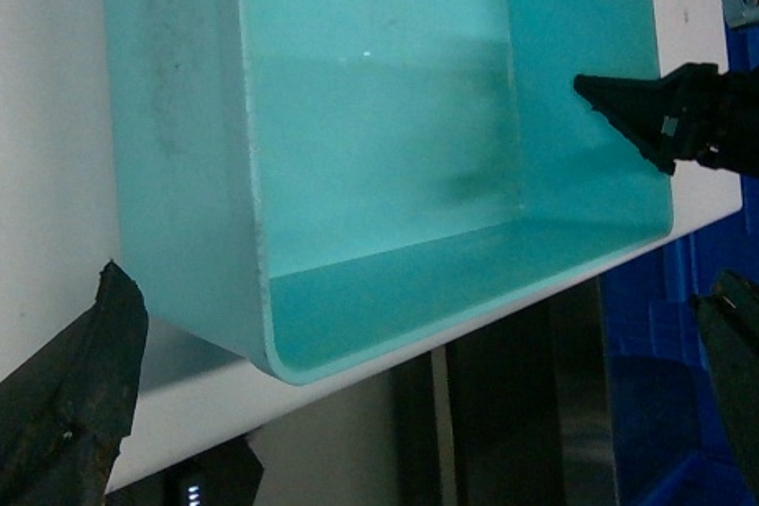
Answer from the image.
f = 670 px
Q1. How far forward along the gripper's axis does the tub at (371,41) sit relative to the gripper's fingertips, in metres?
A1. about 0.269 m

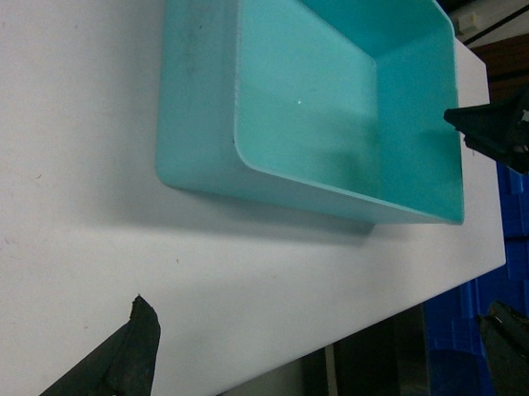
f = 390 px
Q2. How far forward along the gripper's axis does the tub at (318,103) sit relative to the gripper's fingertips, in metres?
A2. about 0.337 m

